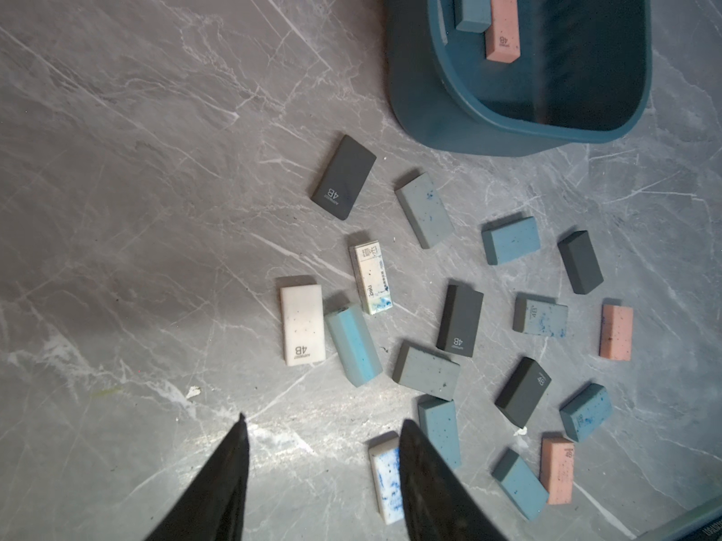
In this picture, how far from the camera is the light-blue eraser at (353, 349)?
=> 18.7 centimeters.
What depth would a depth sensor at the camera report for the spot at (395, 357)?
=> 21.5 centimeters.
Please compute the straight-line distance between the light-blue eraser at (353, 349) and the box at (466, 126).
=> 13.6 centimeters.
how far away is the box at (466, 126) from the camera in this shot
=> 17.4 centimeters.
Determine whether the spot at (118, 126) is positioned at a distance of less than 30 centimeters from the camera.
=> Yes.
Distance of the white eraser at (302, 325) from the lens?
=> 17.9 centimeters.
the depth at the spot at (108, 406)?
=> 14.7 centimeters.
